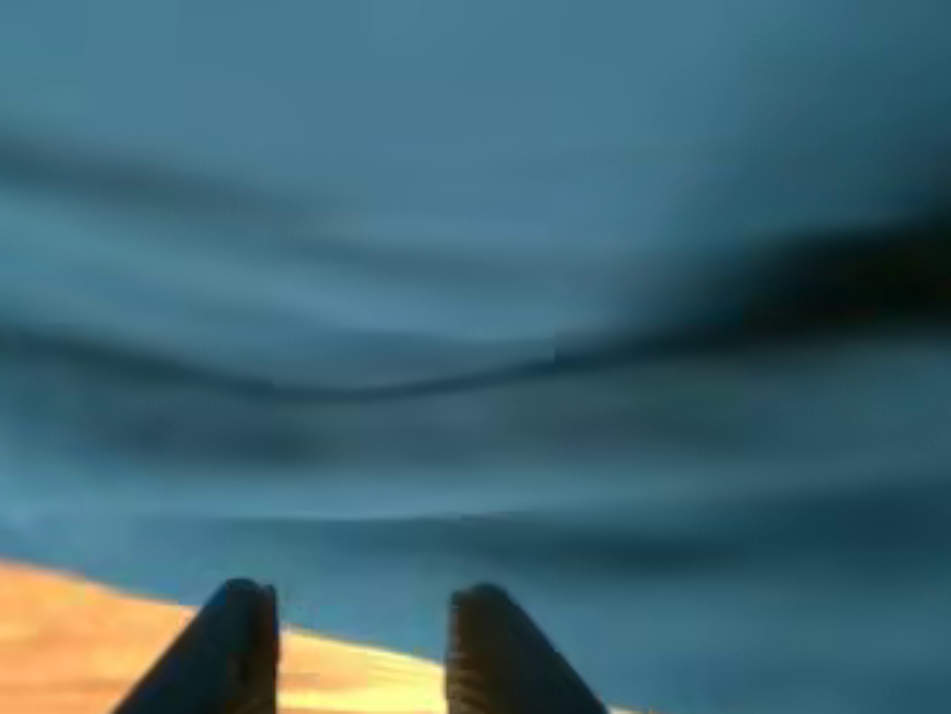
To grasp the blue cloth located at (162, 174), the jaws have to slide left.
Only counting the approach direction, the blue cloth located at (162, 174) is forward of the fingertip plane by 15.6 centimeters.
